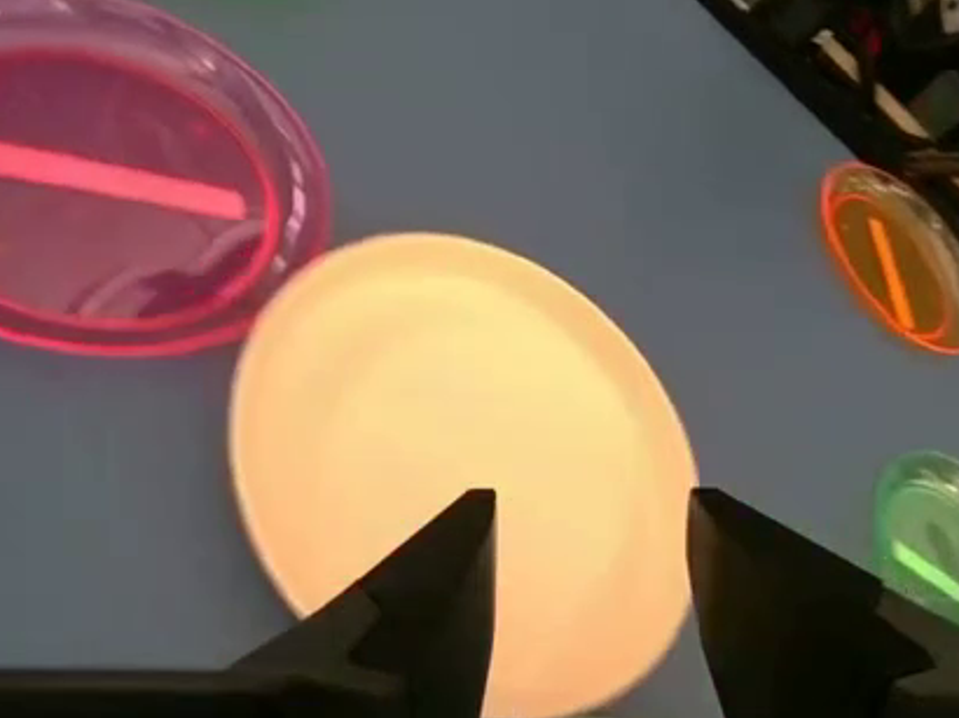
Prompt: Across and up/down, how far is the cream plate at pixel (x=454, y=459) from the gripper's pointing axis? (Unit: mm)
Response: left: 35 millimetres / down: 70 millimetres

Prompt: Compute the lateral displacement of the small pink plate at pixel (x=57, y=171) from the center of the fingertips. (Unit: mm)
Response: left: 172 millimetres

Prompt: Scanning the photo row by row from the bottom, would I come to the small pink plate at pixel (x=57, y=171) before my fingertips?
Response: no

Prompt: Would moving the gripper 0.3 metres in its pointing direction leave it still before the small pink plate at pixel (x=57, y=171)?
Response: no

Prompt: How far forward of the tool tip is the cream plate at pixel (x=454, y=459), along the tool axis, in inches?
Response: 6.6 inches

